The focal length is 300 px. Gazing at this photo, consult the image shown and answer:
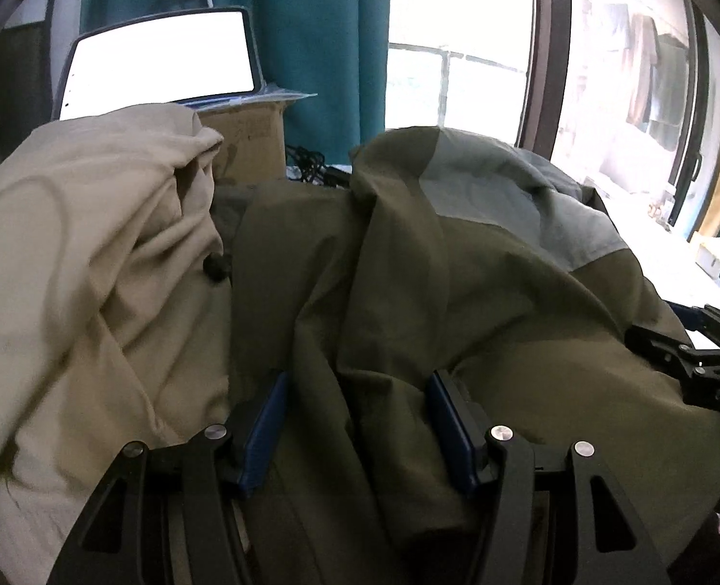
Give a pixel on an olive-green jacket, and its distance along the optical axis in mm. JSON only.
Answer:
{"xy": [458, 290], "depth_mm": 125}

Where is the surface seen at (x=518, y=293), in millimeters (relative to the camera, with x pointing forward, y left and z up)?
(134, -79, 0)

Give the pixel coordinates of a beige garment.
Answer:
[91, 280]

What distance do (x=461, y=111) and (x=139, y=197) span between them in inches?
80.93

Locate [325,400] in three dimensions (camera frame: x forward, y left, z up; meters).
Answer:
(0.093, 0.011, -0.035)

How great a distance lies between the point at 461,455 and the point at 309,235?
0.343 ft

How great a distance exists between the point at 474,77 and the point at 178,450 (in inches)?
84.44

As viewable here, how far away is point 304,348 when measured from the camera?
0.105 meters

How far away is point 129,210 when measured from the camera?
81mm

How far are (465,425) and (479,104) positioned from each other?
83.78 inches

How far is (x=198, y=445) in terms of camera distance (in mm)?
63

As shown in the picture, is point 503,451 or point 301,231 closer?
point 503,451

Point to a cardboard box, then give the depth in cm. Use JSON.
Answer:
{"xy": [251, 135], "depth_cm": 25.8}

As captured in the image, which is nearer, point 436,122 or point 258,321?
point 258,321

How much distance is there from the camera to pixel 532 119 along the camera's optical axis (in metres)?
0.463

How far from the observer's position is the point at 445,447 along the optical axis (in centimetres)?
8.0

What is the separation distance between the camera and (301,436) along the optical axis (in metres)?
0.091

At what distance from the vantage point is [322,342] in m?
0.108

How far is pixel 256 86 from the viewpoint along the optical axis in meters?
0.254

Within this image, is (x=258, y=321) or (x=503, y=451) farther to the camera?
(x=258, y=321)
